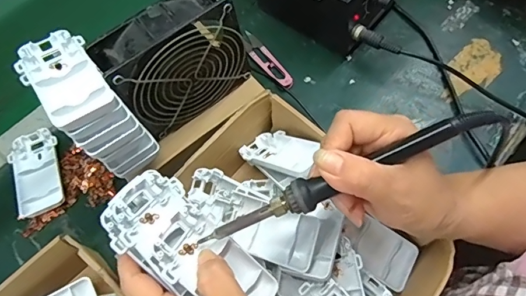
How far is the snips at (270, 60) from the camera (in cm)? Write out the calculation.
Edge pixels: (242, 36), (291, 87)
Physical size across the view ~ 8.7 cm
Apparent size = sqrt((291 - 242)**2 + (87 - 36)**2) = 71 px
Focal length ~ 410 px
Depth = focal length * physical size / apparent size = 410 * 8.7 / 71 = 50.2 cm
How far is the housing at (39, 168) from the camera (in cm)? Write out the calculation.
Edge pixels: (30, 133), (44, 212)
Physical size across the view ~ 8.8 cm
Apparent size = sqrt((44 - 30)**2 + (212 - 133)**2) = 80 px
Depth = focal length * physical size / apparent size = 410 * 8.8 / 80 = 45.1 cm
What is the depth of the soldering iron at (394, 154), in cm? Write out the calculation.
Edge pixels: (198, 240), (502, 148)
Physical size across the view ~ 20.9 cm
Apparent size = sqrt((502 - 198)**2 + (240 - 148)**2) = 318 px
Depth = focal length * physical size / apparent size = 410 * 20.9 / 318 = 26.9 cm
